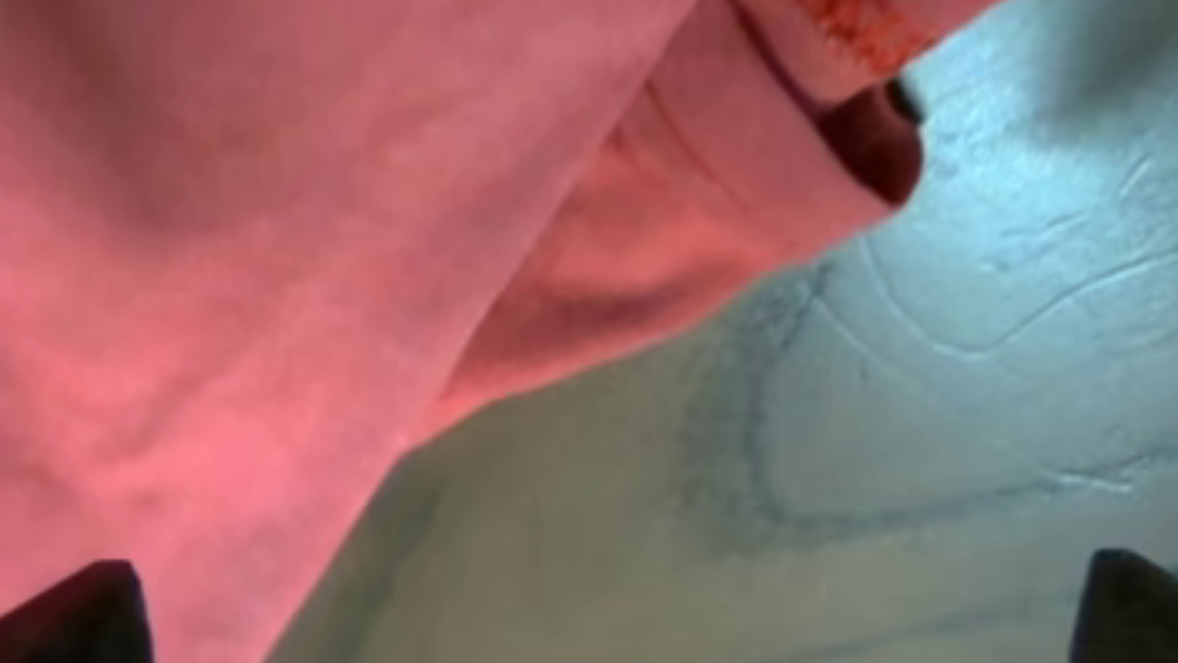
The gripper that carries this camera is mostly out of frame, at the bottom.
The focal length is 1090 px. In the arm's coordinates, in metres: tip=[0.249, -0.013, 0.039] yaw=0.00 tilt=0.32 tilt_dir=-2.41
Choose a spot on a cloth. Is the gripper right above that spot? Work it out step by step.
Cloth: at (245, 61)
Where the gripper would land: (695, 319)
Offset right in the picture ~ -0.044 m
Offset up in the picture ~ 0.035 m
Picture right, in the arm's axes = (cos(yaw), sin(yaw)) = (cos(0.00), sin(0.00)) = (1.000, 0.000)
Picture up, in the arm's axes = (-sin(yaw), cos(yaw)) = (0.000, 1.000)
Move = offset right * picture right + offset up * picture up = -0.044 * (1.000, 0.000) + 0.035 * (0.000, 1.000) = (-0.044, 0.035) m
Target = tip + move = (0.249, -0.013) + (-0.044, 0.035) = (0.205, 0.022) m
Distance to move = sqrt((-0.044)**2 + 0.035**2) = 0.056 m
Lined up (within 0.02 m)? 0.056 >= 0.02, so no
